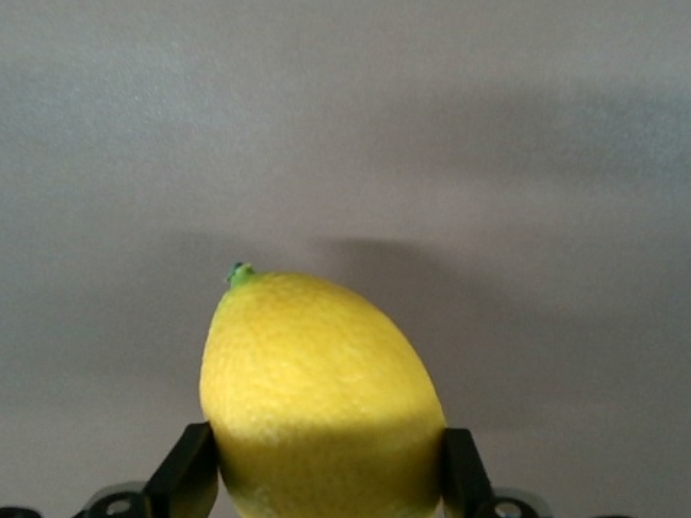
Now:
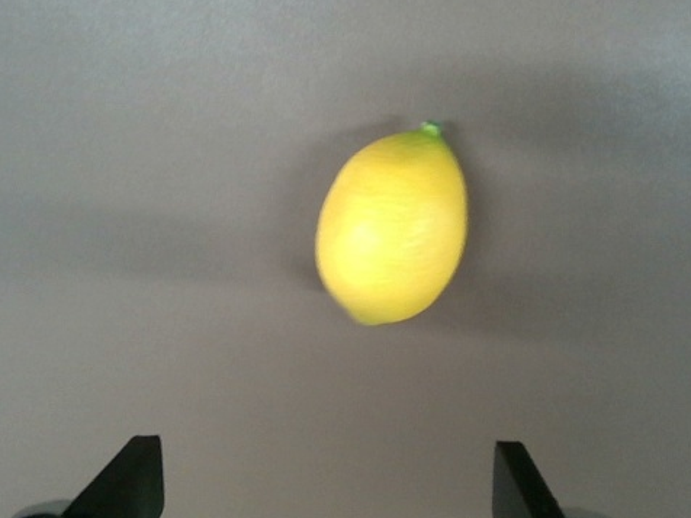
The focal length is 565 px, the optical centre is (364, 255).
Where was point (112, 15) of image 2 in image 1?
out of view
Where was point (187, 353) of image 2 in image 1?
out of view
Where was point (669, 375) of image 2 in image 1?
out of view
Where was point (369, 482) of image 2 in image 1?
out of view
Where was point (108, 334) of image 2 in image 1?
out of view
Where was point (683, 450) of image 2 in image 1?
out of view
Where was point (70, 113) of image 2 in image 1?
out of view
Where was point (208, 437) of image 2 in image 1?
out of view
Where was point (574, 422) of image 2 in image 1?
out of view
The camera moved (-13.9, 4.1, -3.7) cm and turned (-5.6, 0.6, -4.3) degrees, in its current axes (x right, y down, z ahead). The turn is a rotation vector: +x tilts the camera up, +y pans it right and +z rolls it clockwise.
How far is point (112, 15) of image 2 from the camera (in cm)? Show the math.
In image 1: out of view, so can't triangulate
Depth by eye ~ 24.6 cm
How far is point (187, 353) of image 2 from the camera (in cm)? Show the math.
In image 1: out of view, so can't triangulate
Depth by eye ~ 29.8 cm
